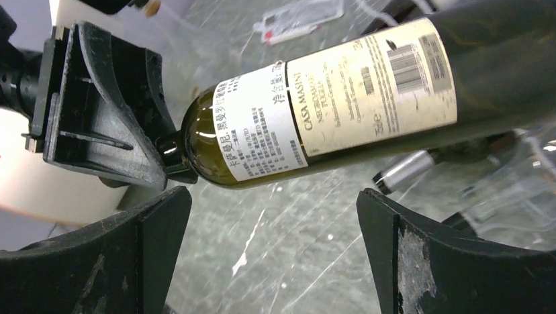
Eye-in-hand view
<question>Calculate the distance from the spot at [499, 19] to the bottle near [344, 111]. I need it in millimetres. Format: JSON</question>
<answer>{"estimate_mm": 81}</answer>
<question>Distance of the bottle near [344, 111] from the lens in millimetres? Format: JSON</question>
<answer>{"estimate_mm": 147}</answer>
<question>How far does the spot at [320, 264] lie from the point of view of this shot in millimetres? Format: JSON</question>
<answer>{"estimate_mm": 393}</answer>
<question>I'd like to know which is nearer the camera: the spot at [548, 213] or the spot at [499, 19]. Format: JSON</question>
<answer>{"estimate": "spot at [499, 19]"}</answer>
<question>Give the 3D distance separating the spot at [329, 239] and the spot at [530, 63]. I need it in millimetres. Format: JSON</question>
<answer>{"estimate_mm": 318}</answer>
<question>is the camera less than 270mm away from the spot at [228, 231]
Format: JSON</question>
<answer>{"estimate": false}</answer>
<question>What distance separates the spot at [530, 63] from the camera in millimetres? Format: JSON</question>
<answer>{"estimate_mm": 125}</answer>
